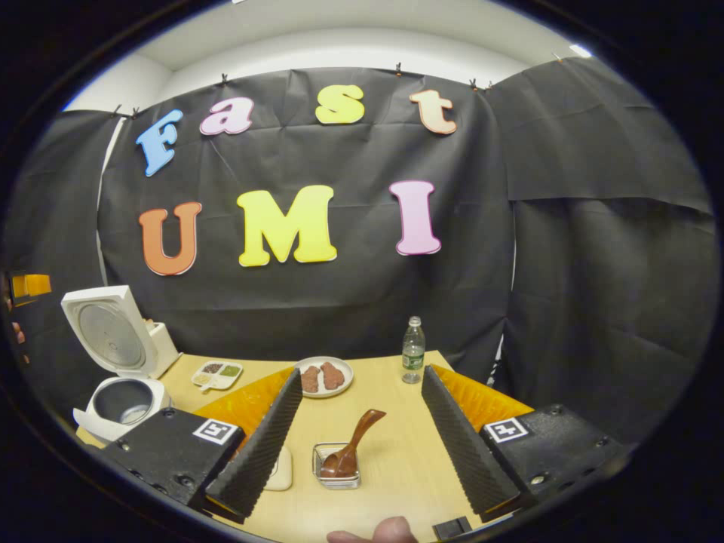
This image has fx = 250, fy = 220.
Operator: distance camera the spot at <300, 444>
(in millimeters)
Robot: 384 millimeters.
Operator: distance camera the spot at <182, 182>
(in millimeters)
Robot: 686 millimeters.
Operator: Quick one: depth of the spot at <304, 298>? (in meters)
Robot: 0.83 meters.
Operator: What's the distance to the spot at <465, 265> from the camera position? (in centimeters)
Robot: 90 centimeters.
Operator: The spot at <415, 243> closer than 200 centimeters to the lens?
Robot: Yes.
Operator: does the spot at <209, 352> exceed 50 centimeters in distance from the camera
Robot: Yes.
